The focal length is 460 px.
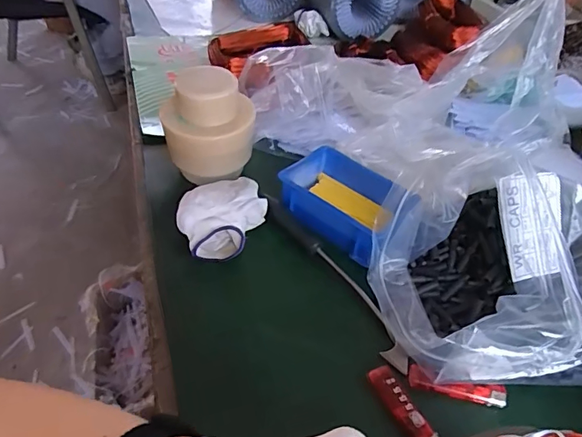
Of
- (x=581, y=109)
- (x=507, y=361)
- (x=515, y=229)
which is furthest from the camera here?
(x=581, y=109)

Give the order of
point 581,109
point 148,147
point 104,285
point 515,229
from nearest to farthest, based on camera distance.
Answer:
point 515,229 → point 148,147 → point 581,109 → point 104,285

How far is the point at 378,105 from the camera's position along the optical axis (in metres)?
0.644

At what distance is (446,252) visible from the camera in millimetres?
503

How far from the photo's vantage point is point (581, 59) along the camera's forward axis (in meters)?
0.916

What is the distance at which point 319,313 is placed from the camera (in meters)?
0.470

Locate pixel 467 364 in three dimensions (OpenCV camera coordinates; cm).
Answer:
(15.2, 12.7, 39.5)

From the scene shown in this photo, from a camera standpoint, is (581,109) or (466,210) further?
(581,109)

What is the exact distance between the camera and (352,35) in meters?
1.016

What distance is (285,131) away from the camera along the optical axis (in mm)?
669

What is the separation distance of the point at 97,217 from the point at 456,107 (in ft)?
4.546

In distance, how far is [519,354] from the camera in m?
0.388

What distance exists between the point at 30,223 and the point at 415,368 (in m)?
1.650

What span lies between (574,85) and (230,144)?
675 millimetres

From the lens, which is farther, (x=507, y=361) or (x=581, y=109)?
(x=581, y=109)

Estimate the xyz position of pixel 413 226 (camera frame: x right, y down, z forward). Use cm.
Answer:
(12.5, 0.9, 47.6)

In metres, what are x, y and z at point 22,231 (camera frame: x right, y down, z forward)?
(-0.986, 0.049, 1.651)

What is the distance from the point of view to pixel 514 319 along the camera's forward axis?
1.354 ft

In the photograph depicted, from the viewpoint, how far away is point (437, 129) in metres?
0.683

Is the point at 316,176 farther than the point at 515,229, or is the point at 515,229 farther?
the point at 316,176

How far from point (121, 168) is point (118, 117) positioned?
0.333 m

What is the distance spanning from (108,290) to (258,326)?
31.82 inches

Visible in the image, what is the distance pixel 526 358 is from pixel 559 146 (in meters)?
0.445
